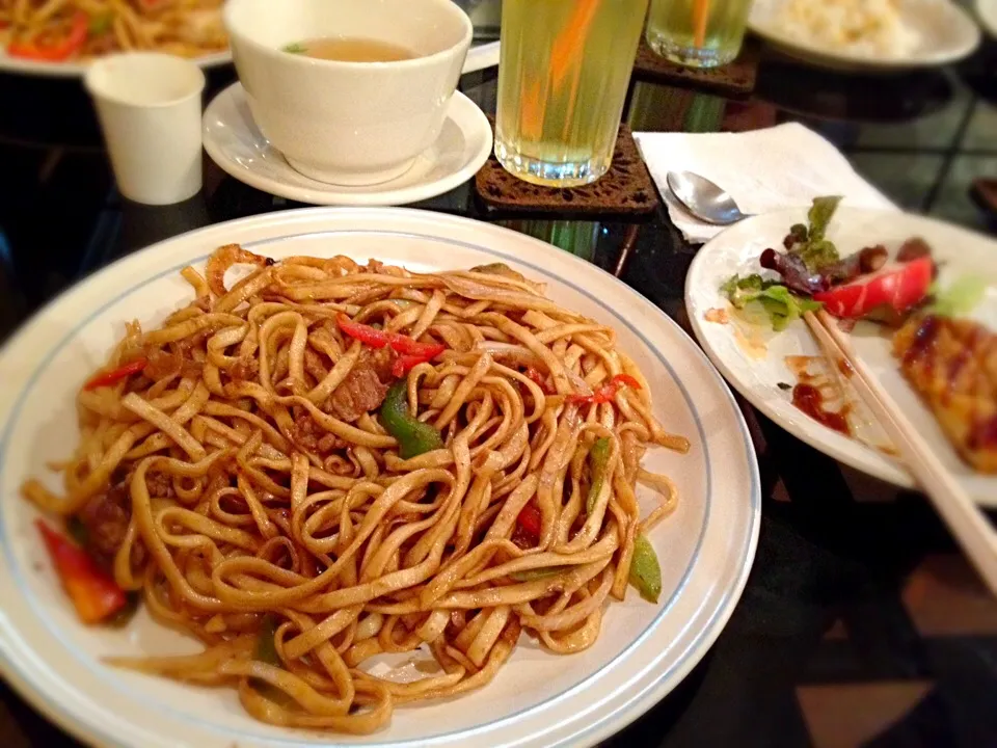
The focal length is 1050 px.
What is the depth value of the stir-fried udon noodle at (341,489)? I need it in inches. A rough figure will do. 16
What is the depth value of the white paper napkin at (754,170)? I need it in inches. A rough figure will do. 24
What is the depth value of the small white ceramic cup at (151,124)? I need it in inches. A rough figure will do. 17
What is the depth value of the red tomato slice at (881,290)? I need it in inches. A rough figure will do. 17
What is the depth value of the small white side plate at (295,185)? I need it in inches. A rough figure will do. 21
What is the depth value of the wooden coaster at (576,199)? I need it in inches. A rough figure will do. 22
